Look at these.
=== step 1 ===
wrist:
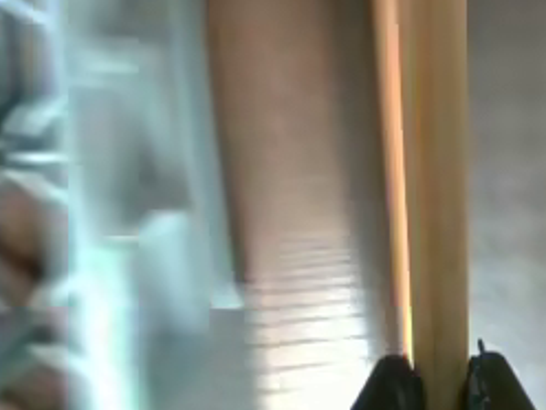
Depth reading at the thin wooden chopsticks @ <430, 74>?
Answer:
Approx. 7.4 centimetres
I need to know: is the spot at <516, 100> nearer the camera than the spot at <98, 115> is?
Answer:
No
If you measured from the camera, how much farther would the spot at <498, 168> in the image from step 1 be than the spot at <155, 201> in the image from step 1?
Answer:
Approx. 4.0 centimetres
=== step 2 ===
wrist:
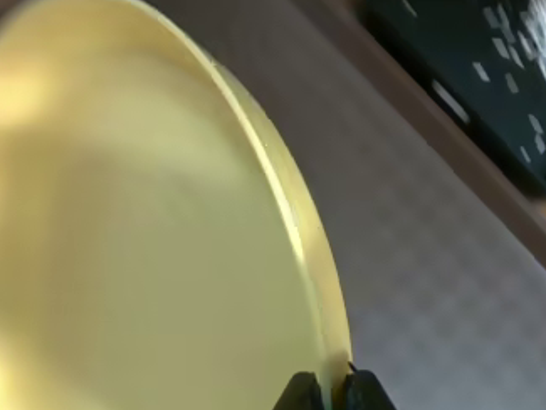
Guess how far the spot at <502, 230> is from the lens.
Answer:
Approx. 30.3 centimetres
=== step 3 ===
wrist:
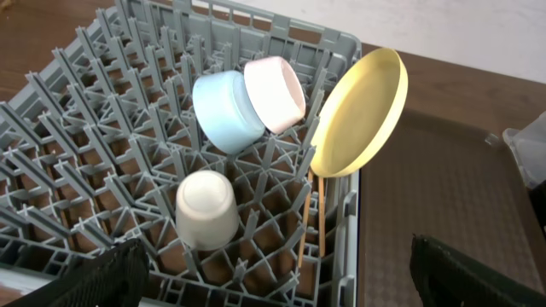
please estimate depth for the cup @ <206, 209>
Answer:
Approx. 27.8 centimetres
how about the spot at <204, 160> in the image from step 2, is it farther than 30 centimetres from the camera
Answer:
No
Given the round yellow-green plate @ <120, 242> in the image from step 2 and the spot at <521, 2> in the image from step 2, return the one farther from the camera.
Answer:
The spot at <521, 2> in the image from step 2
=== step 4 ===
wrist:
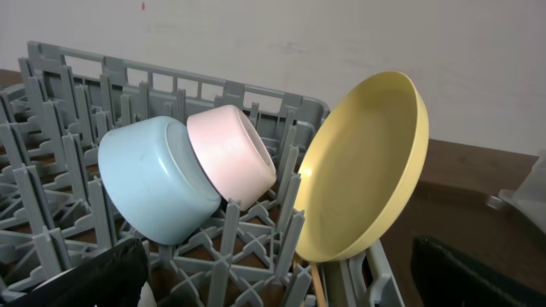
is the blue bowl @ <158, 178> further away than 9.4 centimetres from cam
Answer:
Yes
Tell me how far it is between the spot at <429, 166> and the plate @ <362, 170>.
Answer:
Approx. 36.5 centimetres
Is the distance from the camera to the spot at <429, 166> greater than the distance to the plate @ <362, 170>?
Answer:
Yes
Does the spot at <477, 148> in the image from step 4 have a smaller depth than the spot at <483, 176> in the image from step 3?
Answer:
No
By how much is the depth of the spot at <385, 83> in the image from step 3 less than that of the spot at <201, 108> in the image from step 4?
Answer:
10.1 centimetres
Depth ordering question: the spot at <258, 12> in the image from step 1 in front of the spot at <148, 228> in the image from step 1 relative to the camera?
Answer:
No
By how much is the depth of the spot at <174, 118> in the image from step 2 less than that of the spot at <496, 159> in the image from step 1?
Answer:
6.9 centimetres
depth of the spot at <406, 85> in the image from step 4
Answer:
Approx. 21.8 centimetres
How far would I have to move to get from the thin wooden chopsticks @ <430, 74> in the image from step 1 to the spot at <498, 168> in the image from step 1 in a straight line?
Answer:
Approx. 15.7 centimetres
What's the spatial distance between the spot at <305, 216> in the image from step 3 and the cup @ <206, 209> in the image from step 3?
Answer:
Approx. 15.4 centimetres
